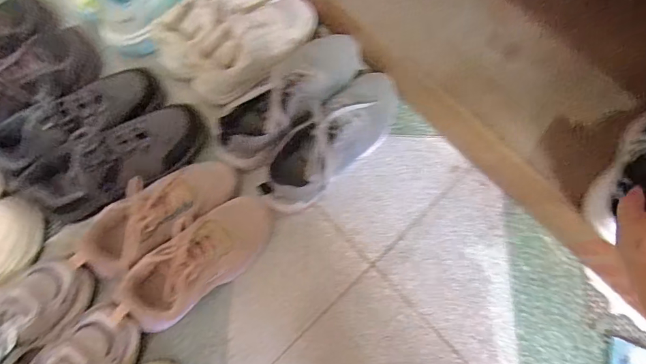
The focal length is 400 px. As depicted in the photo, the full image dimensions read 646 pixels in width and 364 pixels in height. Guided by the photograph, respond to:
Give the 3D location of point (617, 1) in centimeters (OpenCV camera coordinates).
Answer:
(43.9, -27.0, 59.6)

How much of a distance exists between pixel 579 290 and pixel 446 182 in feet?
0.84

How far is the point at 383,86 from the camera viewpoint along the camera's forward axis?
664mm

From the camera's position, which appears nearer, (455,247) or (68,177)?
(68,177)

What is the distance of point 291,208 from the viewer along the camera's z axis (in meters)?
0.62

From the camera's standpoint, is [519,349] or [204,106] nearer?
[519,349]

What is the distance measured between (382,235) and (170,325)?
1.137 feet

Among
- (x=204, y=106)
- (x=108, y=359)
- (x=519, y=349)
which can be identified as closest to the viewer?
(x=108, y=359)

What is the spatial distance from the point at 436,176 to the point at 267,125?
29.1cm

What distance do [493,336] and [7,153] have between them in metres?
0.77

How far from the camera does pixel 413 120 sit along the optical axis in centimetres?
69.3

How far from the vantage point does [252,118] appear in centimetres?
61.4

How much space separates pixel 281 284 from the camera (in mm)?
613

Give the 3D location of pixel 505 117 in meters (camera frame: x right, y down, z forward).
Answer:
(0.265, -0.093, 0.578)

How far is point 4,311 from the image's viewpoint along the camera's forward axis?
1.730 ft

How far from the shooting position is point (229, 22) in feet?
2.03

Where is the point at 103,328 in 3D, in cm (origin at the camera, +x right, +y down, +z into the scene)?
(-29.4, 19.7, 53.6)

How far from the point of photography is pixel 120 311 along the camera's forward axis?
535 mm

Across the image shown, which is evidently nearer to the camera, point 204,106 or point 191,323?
point 191,323

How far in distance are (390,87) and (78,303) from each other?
0.58 meters

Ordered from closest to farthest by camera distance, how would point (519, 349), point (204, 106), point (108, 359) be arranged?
point (108, 359) → point (519, 349) → point (204, 106)

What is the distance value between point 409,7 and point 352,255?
42.3cm

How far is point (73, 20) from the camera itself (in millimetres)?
692
